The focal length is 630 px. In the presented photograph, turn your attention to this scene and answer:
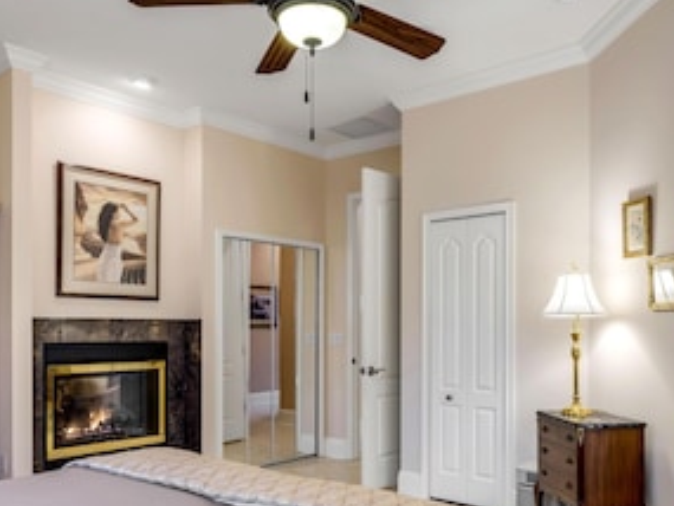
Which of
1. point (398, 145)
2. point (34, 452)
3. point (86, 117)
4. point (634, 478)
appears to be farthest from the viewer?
point (398, 145)

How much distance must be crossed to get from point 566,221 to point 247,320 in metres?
2.78

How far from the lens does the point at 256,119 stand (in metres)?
5.34

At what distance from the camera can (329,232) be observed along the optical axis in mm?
6002

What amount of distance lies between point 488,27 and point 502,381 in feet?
6.82

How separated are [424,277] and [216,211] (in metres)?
1.74

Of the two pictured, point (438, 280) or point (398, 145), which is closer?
point (438, 280)

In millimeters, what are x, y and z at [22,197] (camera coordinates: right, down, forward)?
(-1940, -317, 3998)

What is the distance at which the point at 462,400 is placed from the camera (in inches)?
164

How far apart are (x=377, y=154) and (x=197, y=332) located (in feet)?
7.39

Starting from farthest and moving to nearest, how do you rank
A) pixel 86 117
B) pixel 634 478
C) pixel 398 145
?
pixel 398 145
pixel 86 117
pixel 634 478

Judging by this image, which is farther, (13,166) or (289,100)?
(289,100)

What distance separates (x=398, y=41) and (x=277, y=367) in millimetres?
3586

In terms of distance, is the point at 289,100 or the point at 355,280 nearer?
the point at 289,100

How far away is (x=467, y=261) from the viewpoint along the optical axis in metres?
4.29

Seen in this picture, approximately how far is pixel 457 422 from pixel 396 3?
8.38 ft

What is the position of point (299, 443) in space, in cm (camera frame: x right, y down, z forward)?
(-36, 180, 576)

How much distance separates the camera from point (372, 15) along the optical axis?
2.57 meters

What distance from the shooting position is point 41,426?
3847mm

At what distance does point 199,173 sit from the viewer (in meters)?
5.01

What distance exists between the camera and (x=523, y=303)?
3.99m

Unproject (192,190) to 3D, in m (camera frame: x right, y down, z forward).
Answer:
(-1.12, -0.45, 5.03)

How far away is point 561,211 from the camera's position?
3898mm
